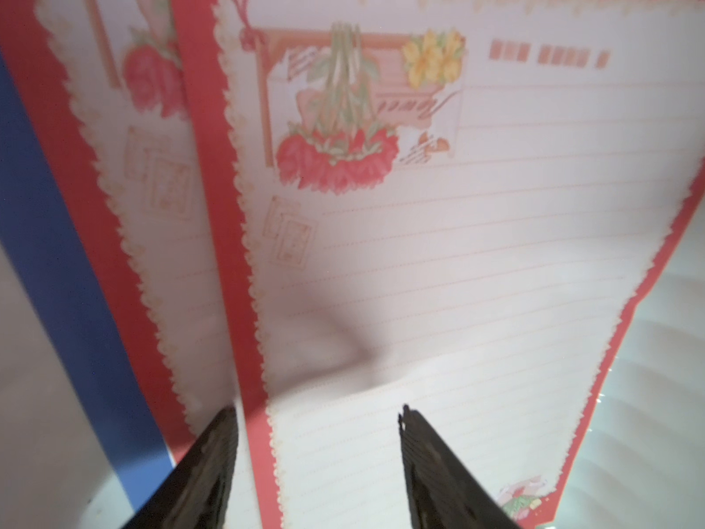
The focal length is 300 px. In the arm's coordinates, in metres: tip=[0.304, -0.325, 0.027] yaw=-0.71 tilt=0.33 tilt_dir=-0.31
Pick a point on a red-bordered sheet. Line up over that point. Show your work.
Red-bordered sheet: at (451, 158)
Where the gripper would land: (307, 403)
Offset right in the image ≈ 0.040 m
Offset up in the image ≈ 0.076 m
Image right, in the arm's axes = (cos(yaw), sin(yaw)) = (cos(-0.71), sin(-0.71)) = (0.758, -0.652)
Image up, in the arm's axes = (-sin(yaw), cos(yaw)) = (0.652, 0.758)
Move = offset right * image right + offset up * image up = 0.040 * (0.758, -0.652) + 0.076 * (0.652, 0.758) = (0.080, 0.032) m
Target = tip + move = (0.304, -0.325) + (0.080, 0.032) = (0.384, -0.293) m
Distance to move = sqrt(0.080^2 + 0.032^2) = 0.086 m
Lined up to begin with (within 0.02 m)? 0.086 >= 0.02, so no
